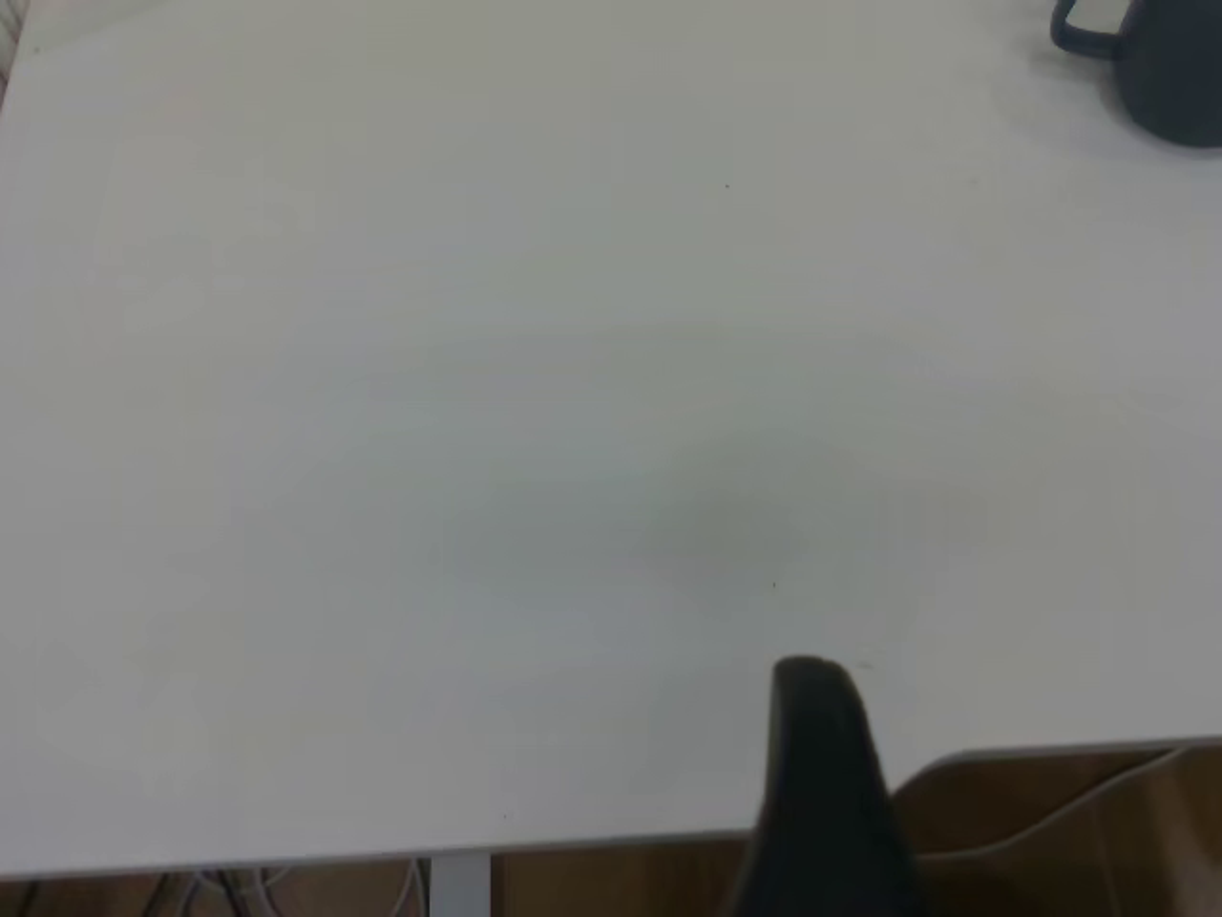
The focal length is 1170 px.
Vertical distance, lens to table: 47.6 centimetres
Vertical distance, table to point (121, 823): 0.0 centimetres
